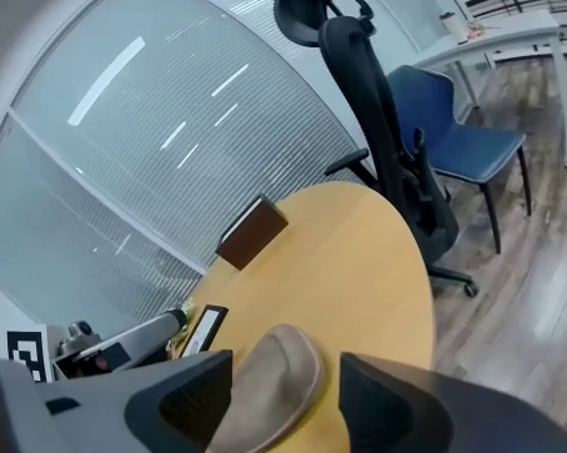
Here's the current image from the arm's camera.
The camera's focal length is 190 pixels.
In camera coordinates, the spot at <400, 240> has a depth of 8.3 in.
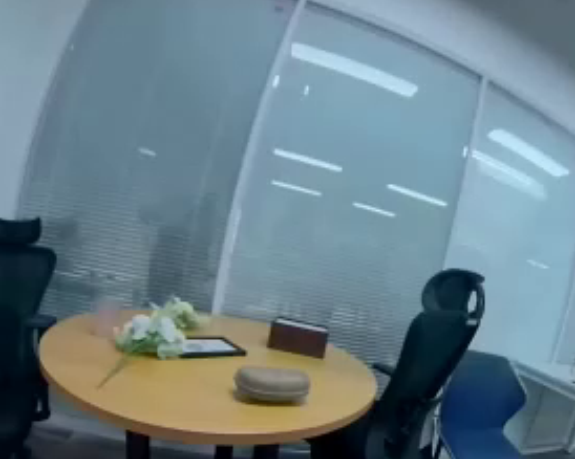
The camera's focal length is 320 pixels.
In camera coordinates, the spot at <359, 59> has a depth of 62.2 in.
